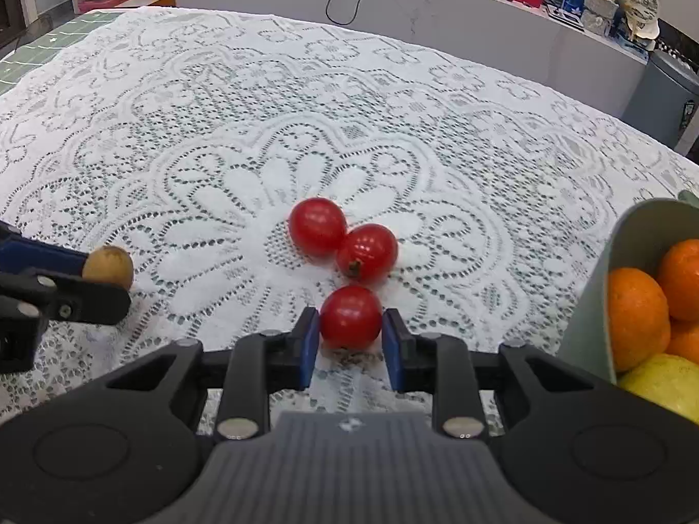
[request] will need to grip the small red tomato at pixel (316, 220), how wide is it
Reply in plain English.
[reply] Around 1.2 inches, I'd say.
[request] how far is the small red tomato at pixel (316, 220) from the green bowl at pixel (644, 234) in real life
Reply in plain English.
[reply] About 6.6 inches, straight-line.
